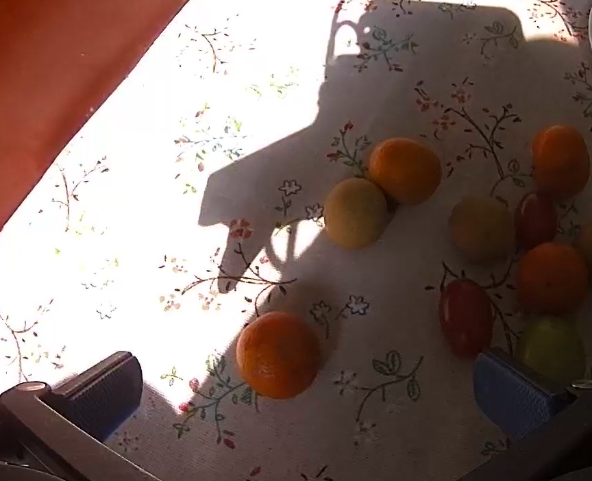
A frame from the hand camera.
Need depth of the point at 205,38 from the camera. Give it in centimeters. Answer in JSON. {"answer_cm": 29.6}
Please estimate how far the point at 4,138 lies from the point at 266,460. Give it in centimeters. Answer in JSON. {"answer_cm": 21.0}
Checking: how far is the point at 4,138 from my camera right now? Give it in centimeters. Answer in JSON. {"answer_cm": 24.1}
Is the point at 449,10 or is the point at 266,460 the farther one from the camera? Answer in JSON. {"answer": "point at 449,10"}
what is distance of the point at 89,151 to the camera
Give it in centimeters. Answer in JSON. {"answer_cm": 26.6}
Depth reading at the point at 345,150? Give it in centimeters. Answer in JSON. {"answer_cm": 24.4}
distance from camera to the point at 53,186? Give it in centimeters. Answer in JSON. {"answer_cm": 25.9}
